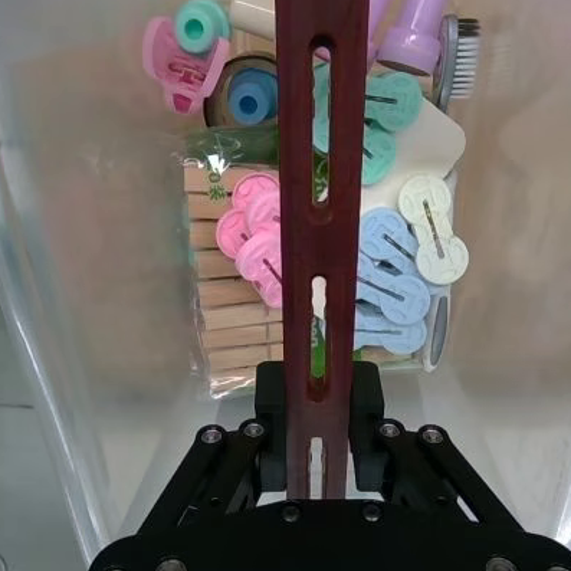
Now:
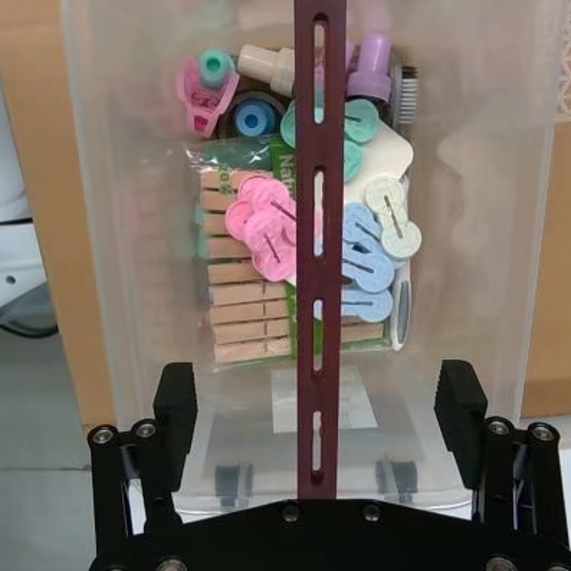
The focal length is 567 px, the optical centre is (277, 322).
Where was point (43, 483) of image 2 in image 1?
[0, 420]
